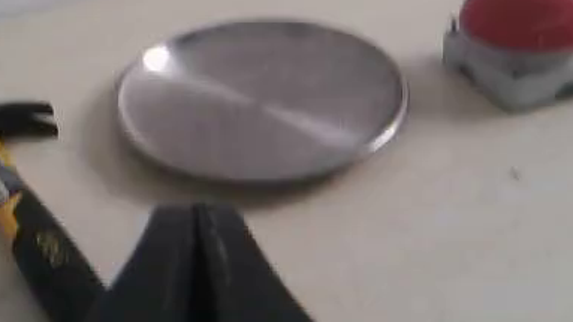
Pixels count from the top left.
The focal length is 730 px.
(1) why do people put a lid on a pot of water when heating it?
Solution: so it boils faster
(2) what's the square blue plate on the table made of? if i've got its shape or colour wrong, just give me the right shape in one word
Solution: round
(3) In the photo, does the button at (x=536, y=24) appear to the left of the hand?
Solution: nope
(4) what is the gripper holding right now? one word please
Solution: nothing
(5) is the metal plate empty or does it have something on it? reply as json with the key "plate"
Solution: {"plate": "empty"}
